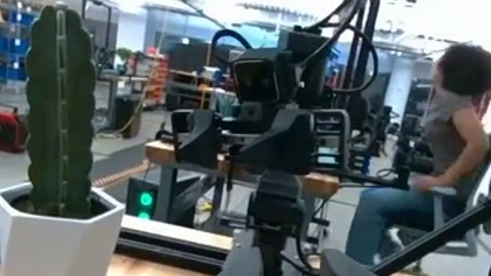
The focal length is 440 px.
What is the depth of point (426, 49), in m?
4.682
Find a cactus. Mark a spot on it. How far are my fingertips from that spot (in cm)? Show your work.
Where the fingertips would meet: pixel (302, 271), depth: about 11.0 cm
Cactus: pixel (62, 108), depth: about 47.7 cm
Ahead = object depth - fingertip depth = 47.7 - 11.0 = 36.7 cm
Right of the fingertips: about -22.6 cm
Down from the fingertips: about -11.2 cm
Total distance = sqrt(ahead^2 + right^2 + down^2) = sqrt(36.7^2 + (-22.6)^2 + (-11.2)^2) = 44.5 cm
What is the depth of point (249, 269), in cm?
9.1
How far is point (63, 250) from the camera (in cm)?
48.2
